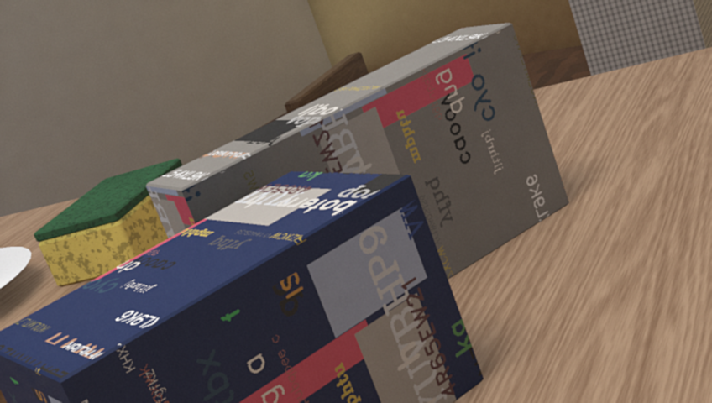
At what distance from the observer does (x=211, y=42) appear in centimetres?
451.9

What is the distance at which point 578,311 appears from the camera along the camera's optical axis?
16.06 inches

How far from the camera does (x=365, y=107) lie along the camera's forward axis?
1.481 feet

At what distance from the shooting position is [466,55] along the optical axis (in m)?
0.48

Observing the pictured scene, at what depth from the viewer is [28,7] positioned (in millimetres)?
3991

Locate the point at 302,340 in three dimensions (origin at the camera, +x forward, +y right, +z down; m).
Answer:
(0.341, -0.016, 0.042)

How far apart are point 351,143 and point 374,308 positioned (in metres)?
0.11

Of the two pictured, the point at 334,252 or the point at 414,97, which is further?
the point at 414,97

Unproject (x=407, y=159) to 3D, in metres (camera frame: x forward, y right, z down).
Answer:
(0.464, 0.021, -0.017)

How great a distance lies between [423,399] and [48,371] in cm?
12.4

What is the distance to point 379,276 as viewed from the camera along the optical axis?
1.171 feet

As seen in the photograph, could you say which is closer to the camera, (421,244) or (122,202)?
(421,244)

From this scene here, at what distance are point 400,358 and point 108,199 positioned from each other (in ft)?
1.20

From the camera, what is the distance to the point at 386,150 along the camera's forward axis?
45.8cm

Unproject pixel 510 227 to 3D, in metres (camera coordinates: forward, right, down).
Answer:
(0.495, 0.068, 0.011)

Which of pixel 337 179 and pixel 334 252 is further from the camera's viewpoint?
pixel 337 179

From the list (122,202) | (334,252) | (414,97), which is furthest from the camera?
(122,202)

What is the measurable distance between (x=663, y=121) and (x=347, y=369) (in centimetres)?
29.0

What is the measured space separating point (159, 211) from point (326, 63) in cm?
452.6

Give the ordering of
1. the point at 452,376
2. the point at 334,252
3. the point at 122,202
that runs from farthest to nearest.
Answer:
the point at 122,202 > the point at 452,376 > the point at 334,252

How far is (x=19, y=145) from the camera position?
155.76 inches

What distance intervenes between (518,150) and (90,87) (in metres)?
3.82

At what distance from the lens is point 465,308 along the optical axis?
0.45 m
